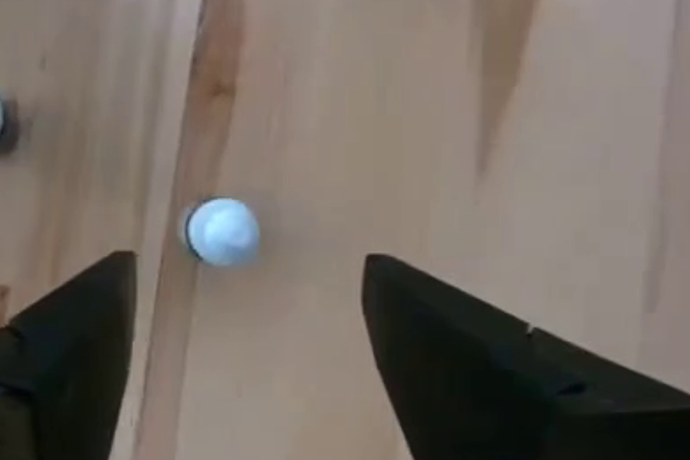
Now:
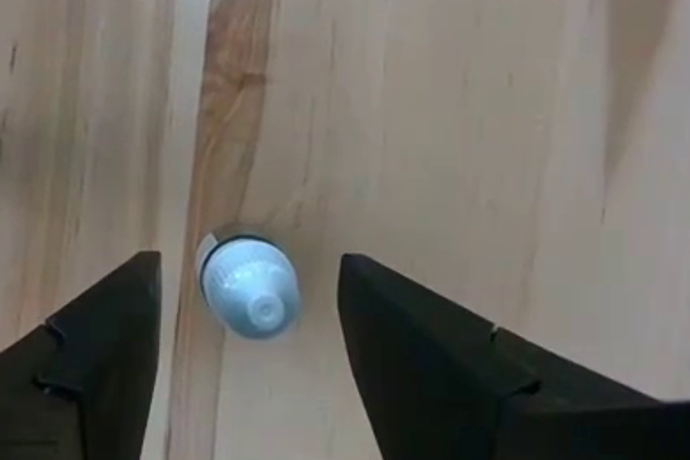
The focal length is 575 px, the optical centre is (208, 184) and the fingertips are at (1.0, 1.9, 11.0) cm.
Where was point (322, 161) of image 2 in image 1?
[275, 154]
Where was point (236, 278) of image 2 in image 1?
[218, 220]
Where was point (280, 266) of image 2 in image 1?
[246, 216]
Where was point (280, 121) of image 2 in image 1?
[245, 121]
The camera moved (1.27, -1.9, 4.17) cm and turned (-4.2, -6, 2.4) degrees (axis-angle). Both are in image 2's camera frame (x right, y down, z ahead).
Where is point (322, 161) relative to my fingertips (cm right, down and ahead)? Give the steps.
Match in image 1: (275, 154)
Lens distortion: small
Without the rotation = (275, 154) rotated by (4.2, 6, -2.4) degrees = (335, 106)
Shift in y = 106 − 161 = -55 px
Pixels from centre = 106 − 184 = -78 px
Depth = (focal length × move down − pixels from centre × move ahead) / shift = (575 × (-1.9) − (-78) × 4.17) / (-55) = (-1092.5 − (-325.26)) / (-55) = -767.24 / (-55) = 13.9 cm
Right of the camera = (x − centre x) × depth / focal length = (322 − 208) × 13.9 / 575 = 2.8 cm
Down from the camera = (y − centre y) × depth / focal length = (161 − 184) × 13.9 / 575 = -0.6 cm
Offset = (right, down, depth) − fingertips = (2.8, -0.6, 13.9) − (1.0, 1.9, 11.0) = (1.8, -2.5, 2.9) cm
Would the fingertips close on that exact spot? no
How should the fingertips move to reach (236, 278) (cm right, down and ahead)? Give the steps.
Match in image 1: (218, 220)
Lens distortion: small
Without the rotation = (218, 220) rotated by (4.2, 6, -2.4) degrees = (279, 176)
Shift in y = 176 − 278 = -102 px
Pixels from centre = 176 − 184 = -8 px
Depth = (focal length × move down − pixels from centre × move ahead) / shift = (575 × (-1.9) − (-8) × 4.17) / (-102) = (-1092.5 − (-33.36)) / (-102) = -1059.14 / (-102) = 10.4 cm
Right of the camera = (x − centre x) × depth / focal length = (236 − 208) × 10.4 / 575 = 0.5 cm
Down from the camera = (y − centre y) × depth / focal length = (278 − 184) × 10.4 / 575 = 1.7 cm
Offset = (right, down, depth) − fingertips = (0.5, 1.7, 10.4) − (1.0, 1.9, 11.0) = (-0.5, -0.2, -0.6) cm
Would the fingertips close on that exact spot? yes
